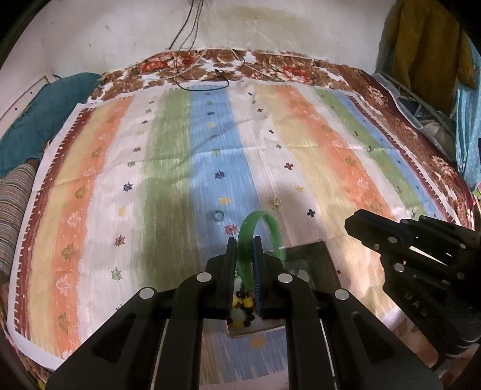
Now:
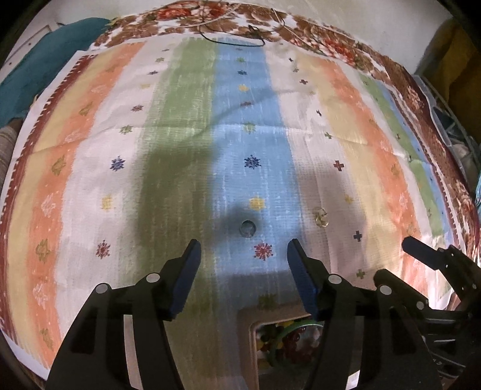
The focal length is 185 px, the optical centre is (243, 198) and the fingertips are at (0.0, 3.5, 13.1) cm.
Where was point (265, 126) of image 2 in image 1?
[227, 149]
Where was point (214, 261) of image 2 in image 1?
[196, 238]
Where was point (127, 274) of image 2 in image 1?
[136, 254]
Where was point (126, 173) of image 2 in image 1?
[134, 192]
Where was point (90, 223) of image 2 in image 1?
[110, 226]
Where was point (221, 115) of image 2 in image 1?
[196, 147]
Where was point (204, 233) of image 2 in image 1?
[189, 222]
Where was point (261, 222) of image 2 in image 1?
[229, 211]
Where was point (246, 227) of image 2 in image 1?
[217, 215]
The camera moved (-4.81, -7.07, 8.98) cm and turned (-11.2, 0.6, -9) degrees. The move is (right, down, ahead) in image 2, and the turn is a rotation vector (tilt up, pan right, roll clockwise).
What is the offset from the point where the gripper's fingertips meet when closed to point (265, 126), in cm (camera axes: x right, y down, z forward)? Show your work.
Same point in image 1: (227, 149)
Lens distortion: small
Without the rotation = (227, 149) rotated by (11.2, -0.6, 9) degrees = (235, 105)
Shift in x = 235 - 265 = -30 px
Pixels from centre = 235 - 243 = -8 px
Depth = (focal length × move right - pixels from centre × move ahead) / shift = (185 × (-4.81) - (-8) × 8.98) / (-30) = (-889.85 - (-71.84)) / (-30) = -818.01 / (-30) = 27.3 cm
Right of the camera ≈ 3.3 cm
Down from the camera ≈ -11.2 cm
Offset = (right, down, depth) - fingertips = (3.3, -11.2, 27.3) - (0.0, 3.5, 13.1) = (3.3, -14.7, 14.2) cm
Between the fingers? no
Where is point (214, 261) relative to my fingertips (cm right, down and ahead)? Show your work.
Same point in image 1: (196, 238)
Lens distortion: small
Without the rotation = (196, 238) rotated by (11.2, -0.6, 9) degrees = (192, 194)
Shift in y = 194 - 261 = -67 px
Pixels from centre = 194 - 198 = -4 px
Depth = (focal length × move down - pixels from centre × move ahead) / shift = (185 × (-7.07) - (-4) × 8.98) / (-67) = (-1307.95 - (-35.92)) / (-67) = -1272.03 / (-67) = 19.0 cm
Right of the camera ≈ -3.2 cm
Down from the camera ≈ 6.9 cm
Offset = (right, down, depth) - fingertips = (-3.2, 6.9, 19.0) - (0.0, 3.5, 13.1) = (-3.2, 3.4, 5.9) cm
Between the fingers? no
